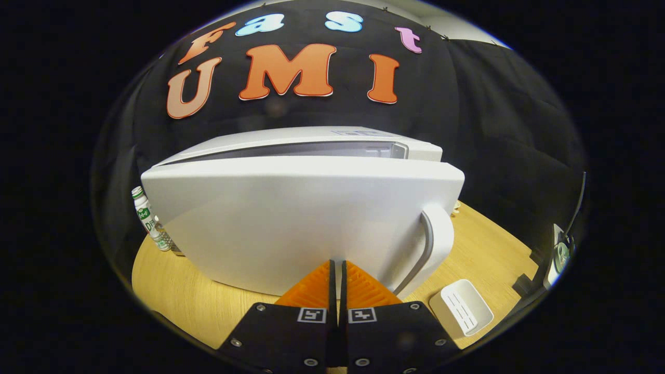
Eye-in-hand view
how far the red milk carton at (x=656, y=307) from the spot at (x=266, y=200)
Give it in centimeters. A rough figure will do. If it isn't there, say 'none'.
none

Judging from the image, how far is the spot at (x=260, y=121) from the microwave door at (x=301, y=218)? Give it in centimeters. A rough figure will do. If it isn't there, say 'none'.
57

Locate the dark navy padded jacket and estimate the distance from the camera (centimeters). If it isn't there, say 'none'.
none

